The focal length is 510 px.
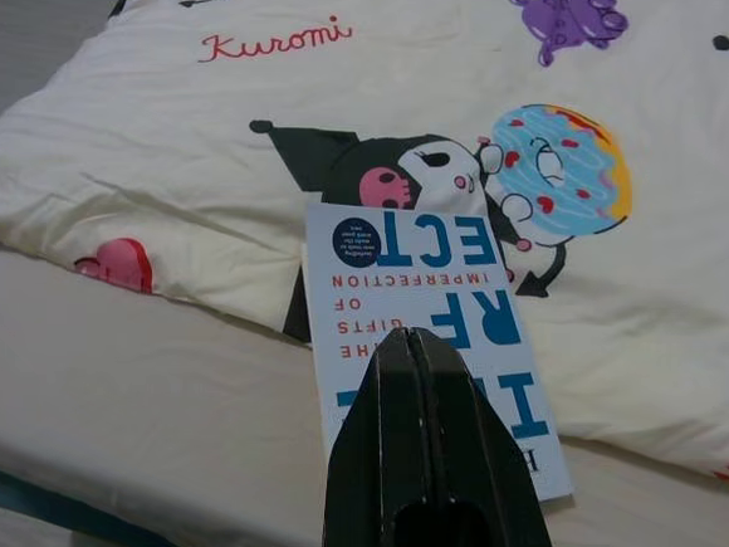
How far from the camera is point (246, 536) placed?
0.31m

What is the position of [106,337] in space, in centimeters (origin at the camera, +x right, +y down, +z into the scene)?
(-18.4, 4.6, 37.2)

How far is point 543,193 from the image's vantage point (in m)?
0.39

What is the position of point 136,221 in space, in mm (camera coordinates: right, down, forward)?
(-169, -38, 387)

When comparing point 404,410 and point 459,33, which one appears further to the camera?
point 459,33

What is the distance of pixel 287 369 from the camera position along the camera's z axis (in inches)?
14.04

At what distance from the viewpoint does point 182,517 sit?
31.6 cm

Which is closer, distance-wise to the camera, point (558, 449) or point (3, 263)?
point (558, 449)

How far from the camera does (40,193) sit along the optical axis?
0.40m

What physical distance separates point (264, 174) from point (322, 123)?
6.7 centimetres

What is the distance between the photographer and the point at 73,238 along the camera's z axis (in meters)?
0.39

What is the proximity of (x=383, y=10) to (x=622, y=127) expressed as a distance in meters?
0.25

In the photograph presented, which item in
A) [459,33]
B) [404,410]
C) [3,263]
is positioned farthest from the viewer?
[459,33]

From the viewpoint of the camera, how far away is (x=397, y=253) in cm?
34.9

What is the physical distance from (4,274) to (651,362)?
0.47 m

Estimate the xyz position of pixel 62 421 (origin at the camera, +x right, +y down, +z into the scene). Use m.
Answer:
(-0.198, 0.098, 0.342)

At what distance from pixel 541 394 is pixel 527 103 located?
252 mm

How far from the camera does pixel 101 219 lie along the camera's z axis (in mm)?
390

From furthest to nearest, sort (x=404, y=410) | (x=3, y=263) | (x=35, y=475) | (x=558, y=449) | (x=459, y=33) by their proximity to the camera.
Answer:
(x=459, y=33) > (x=3, y=263) > (x=35, y=475) > (x=558, y=449) > (x=404, y=410)

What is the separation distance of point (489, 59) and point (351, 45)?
12.7 centimetres

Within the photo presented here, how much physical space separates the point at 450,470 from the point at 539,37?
50.9cm

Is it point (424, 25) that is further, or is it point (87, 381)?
point (424, 25)

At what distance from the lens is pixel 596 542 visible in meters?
0.30
